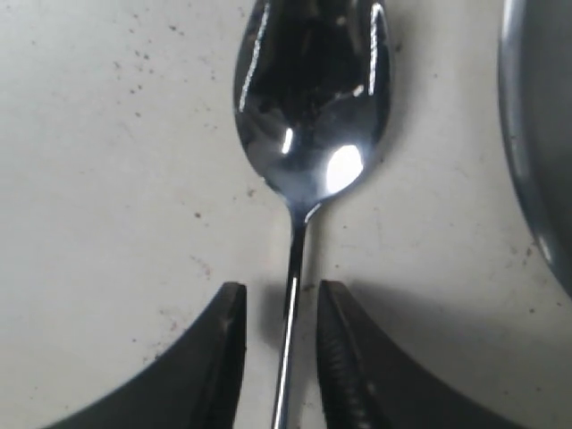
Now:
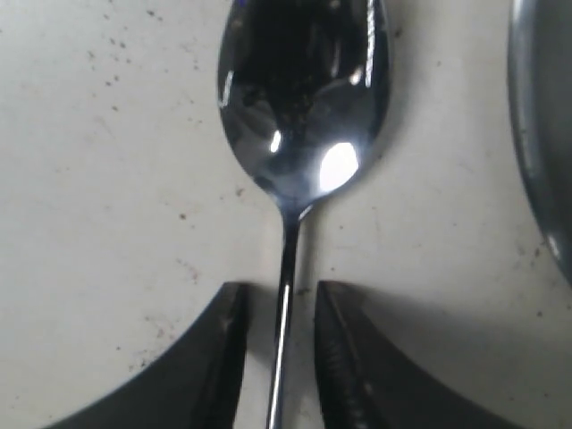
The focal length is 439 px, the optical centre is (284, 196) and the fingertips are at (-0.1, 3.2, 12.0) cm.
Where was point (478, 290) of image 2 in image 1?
[473, 288]
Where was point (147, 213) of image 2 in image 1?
[163, 211]
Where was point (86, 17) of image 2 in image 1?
[113, 31]
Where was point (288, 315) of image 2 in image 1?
[295, 308]
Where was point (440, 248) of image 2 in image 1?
[437, 246]
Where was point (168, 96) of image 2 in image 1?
[187, 103]
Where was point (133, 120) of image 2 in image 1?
[154, 125]
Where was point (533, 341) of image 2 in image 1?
[526, 337]
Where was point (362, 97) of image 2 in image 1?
[365, 106]
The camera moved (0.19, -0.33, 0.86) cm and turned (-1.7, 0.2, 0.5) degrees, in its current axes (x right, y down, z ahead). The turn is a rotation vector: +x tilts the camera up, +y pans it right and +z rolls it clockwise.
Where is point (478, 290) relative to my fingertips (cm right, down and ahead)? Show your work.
In image 1: (473, 288)
Lens distortion: small
With the camera's turn undone = (473, 288) rotated by (1.7, -0.2, -0.5) degrees = (471, 273)
Shift in y = 273 - 290 = -17 px
Pixels from centre = 273 - 196 = 77 px
Depth = (focal length × move down - pixels from centre × move ahead) / shift = (439 × (-0.33) - 77 × 0.86) / (-17) = (-144.87 - 66.22) / (-17) = -211.09 / (-17) = 12.4 cm
Right of the camera = (x - centre x) × depth / focal length = (478 - 284) × 12.4 / 439 = 5.5 cm
Down from the camera = (y - centre y) × depth / focal length = (290 - 196) × 12.4 / 439 = 2.7 cm
From the fingertips = (right, down, depth) - fingertips = (5.5, 2.7, 12.4) - (-0.1, 3.2, 12.0) = (5.6, -0.5, 0.4) cm
Between the fingers? no
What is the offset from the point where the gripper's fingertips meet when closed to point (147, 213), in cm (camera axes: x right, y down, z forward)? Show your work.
In image 1: (163, 211)
Lens distortion: small
With the camera's turn undone = (163, 211) rotated by (1.7, -0.2, -0.5) degrees = (162, 199)
Shift in x = 162 - 147 = 15 px
Pixels from centre = 162 - 284 = -122 px
Depth = (focal length × move right - pixels from centre × move ahead) / shift = (439 × 0.19 - (-122) × 0.86) / 15 = (83.41 - (-104.92)) / 15 = 188.33 / 15 = 12.6 cm
Right of the camera = (x - centre x) × depth / focal length = (147 - 284) × 12.6 / 439 = -3.9 cm
Down from the camera = (y - centre y) × depth / focal length = (213 - 196) × 12.6 / 439 = 0.5 cm
From the fingertips = (right, down, depth) - fingertips = (-3.9, 0.5, 12.6) - (-0.1, 3.2, 12.0) = (-3.8, -2.7, 0.6) cm
Between the fingers? no
